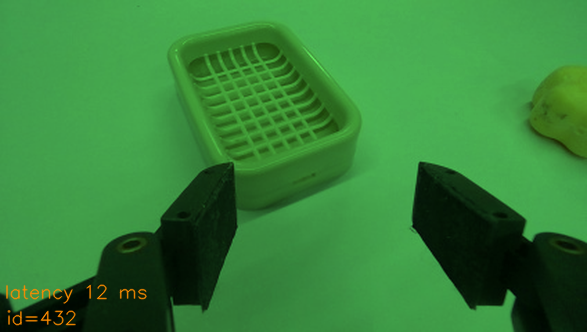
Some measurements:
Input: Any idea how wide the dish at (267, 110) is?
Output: approximately 8.5 centimeters
